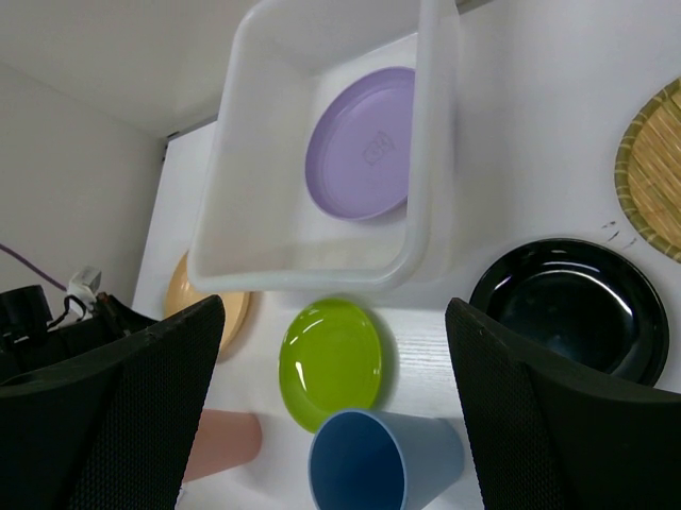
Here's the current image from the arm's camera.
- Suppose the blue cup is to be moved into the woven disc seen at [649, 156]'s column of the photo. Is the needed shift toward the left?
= no
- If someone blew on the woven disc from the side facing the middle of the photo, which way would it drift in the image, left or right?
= right
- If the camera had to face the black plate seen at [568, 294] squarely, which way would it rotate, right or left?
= right
